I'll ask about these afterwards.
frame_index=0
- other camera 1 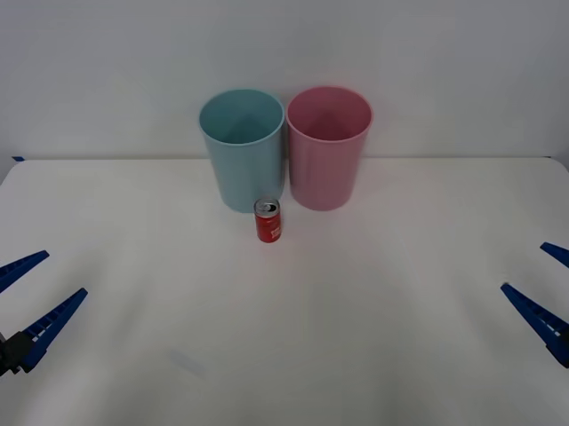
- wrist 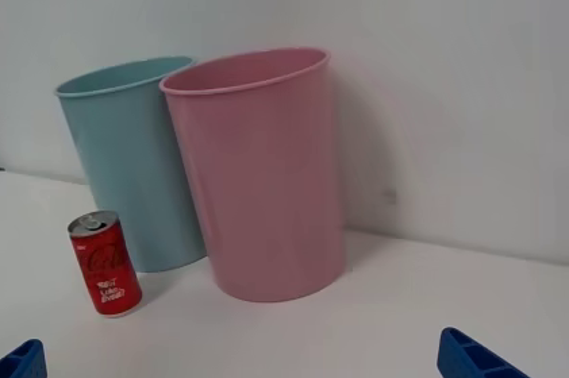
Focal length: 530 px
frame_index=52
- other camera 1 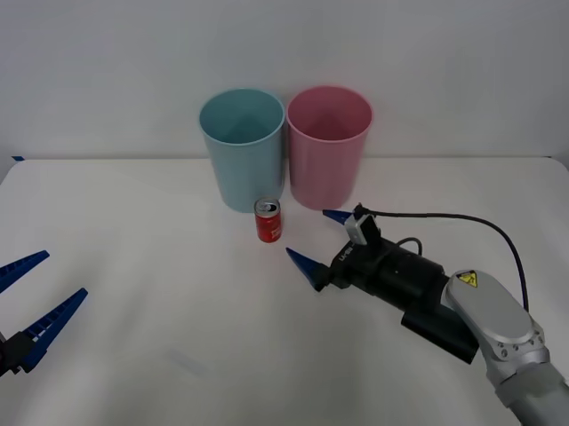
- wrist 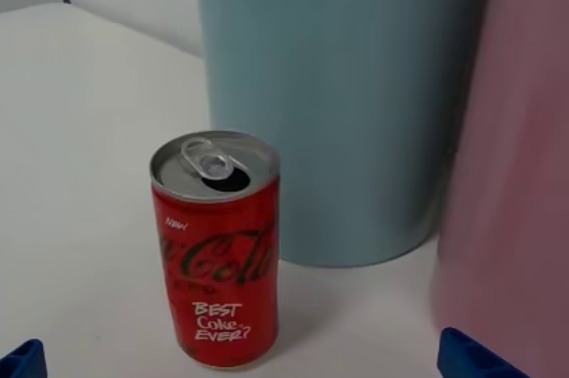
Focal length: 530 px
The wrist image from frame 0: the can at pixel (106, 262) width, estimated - 2.0 inches
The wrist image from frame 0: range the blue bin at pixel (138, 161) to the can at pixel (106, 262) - 4.5 inches
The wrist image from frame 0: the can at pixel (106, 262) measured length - 4.3 inches
